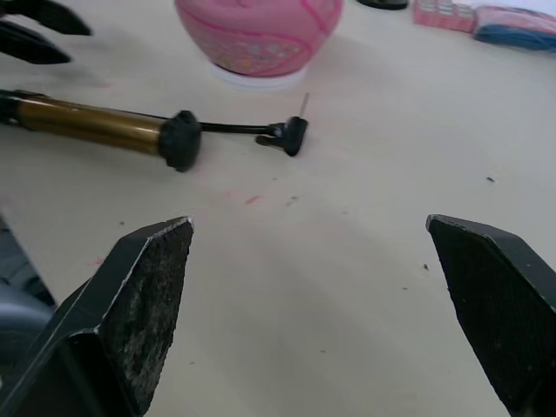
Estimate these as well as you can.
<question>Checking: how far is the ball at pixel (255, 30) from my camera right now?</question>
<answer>29.1 centimeters</answer>
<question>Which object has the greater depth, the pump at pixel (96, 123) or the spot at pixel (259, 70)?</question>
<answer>the spot at pixel (259, 70)</answer>
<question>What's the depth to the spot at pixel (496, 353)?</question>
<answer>7.1 centimeters</answer>
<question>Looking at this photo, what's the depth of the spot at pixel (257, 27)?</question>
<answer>29.0 centimeters</answer>
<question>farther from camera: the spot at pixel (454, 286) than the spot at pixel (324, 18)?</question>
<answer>nope</answer>
